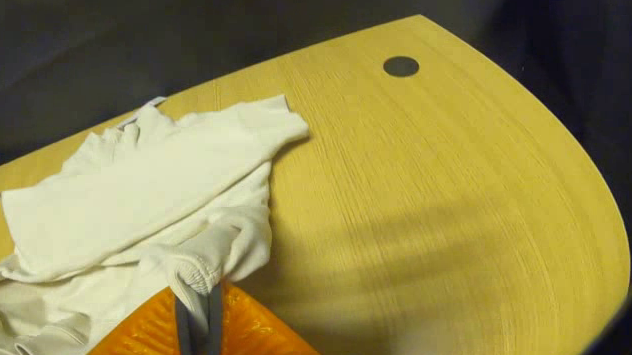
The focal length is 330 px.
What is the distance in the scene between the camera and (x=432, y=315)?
253 millimetres

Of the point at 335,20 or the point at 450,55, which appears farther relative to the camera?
the point at 335,20

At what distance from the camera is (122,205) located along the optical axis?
34.6 centimetres

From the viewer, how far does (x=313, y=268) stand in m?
0.300

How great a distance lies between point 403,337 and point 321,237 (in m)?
0.143

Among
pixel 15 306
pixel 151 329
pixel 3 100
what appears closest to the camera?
pixel 151 329

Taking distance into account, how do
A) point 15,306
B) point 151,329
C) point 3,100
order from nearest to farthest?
point 151,329
point 15,306
point 3,100

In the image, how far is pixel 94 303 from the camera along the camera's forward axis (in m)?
0.273

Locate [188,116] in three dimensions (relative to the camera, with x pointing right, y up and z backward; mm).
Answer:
(-190, 105, -447)

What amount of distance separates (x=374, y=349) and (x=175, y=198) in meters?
0.284

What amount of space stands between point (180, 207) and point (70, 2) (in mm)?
439

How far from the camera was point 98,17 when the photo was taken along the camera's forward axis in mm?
379

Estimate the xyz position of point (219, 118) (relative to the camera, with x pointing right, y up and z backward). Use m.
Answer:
(-0.129, 0.091, -0.413)

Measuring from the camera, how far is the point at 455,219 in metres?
0.309

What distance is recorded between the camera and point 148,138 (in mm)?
439

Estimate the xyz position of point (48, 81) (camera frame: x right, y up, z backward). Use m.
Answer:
(-0.505, 0.210, -0.432)

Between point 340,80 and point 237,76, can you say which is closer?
point 340,80

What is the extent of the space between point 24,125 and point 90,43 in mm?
307

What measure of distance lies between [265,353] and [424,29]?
2.040ft

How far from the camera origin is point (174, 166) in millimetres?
378

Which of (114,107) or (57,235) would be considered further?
(114,107)

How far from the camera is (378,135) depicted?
1.298ft

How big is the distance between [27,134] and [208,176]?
0.551m
